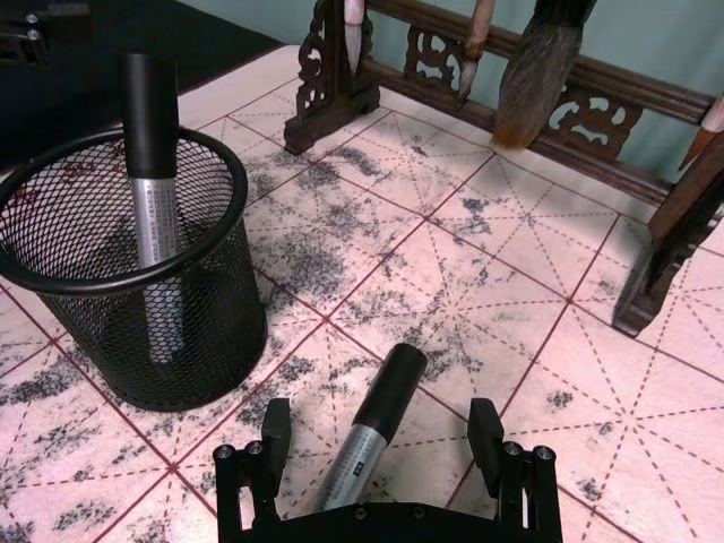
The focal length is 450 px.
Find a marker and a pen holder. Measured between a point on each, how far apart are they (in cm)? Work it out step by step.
Marker: pixel (370, 433), depth ≈ 18.8 cm
Pen holder: pixel (192, 328), depth ≈ 17.1 cm
Difference across the image ≈ 8.3 cm
Depth difference = 18.8 − 17.1 = 1.7 cm
Total distance = √(difference across the image² + depth difference²) = √(8.3² + 1.7²) = 8.5 cm
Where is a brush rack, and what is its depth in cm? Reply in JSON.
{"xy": [339, 68], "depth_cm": 32.0}
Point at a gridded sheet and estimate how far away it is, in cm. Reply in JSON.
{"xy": [509, 283], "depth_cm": 26.2}
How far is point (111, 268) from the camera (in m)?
0.225
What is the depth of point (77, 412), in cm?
20.2
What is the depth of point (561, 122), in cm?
24.7
